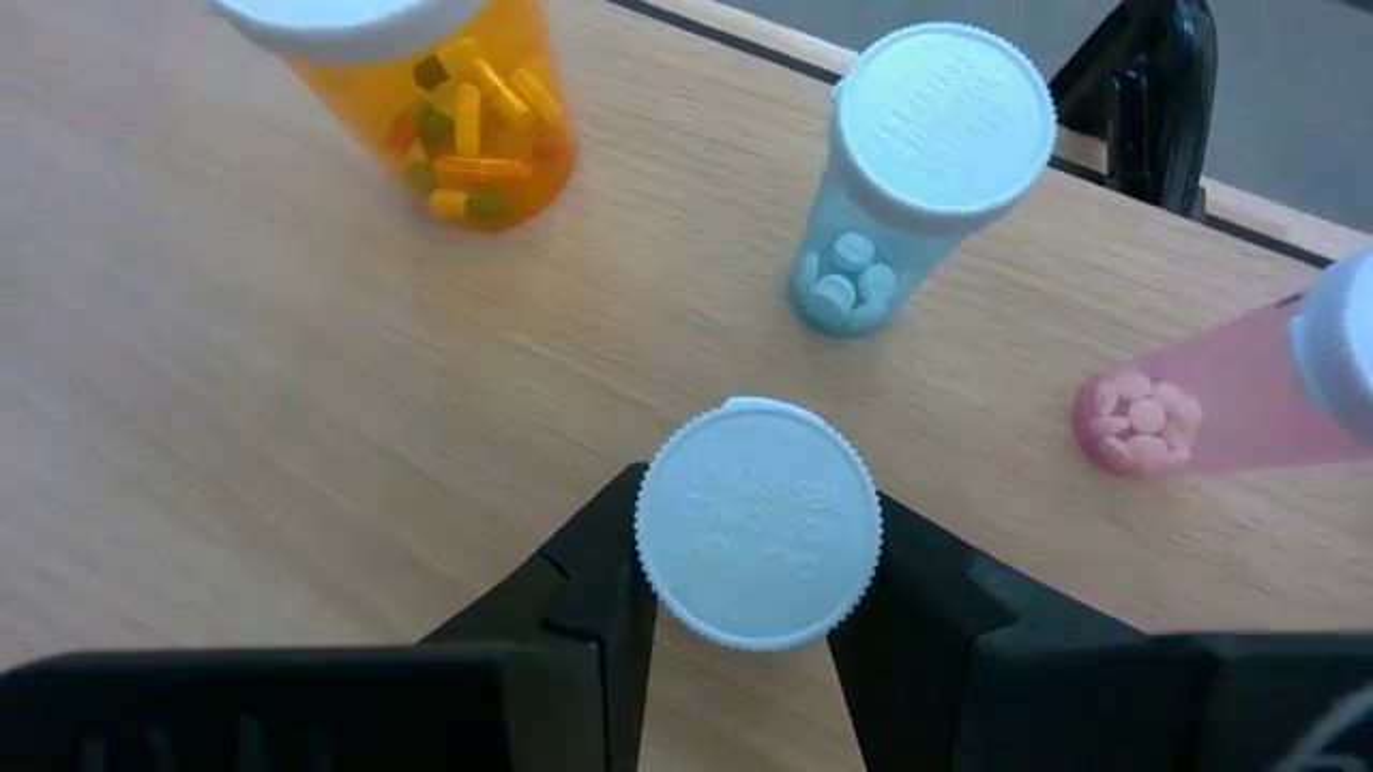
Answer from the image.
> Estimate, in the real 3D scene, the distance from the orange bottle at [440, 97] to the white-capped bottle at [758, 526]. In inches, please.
I'd say 3.1 inches.
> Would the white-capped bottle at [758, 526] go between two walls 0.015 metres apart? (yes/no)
No
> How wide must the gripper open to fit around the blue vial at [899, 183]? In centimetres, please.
Approximately 2.3 centimetres.
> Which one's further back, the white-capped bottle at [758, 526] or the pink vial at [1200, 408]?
The pink vial is the more distant one.
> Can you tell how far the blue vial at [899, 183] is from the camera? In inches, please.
About 3.3 inches.
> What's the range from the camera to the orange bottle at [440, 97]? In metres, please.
Roughly 0.105 metres.
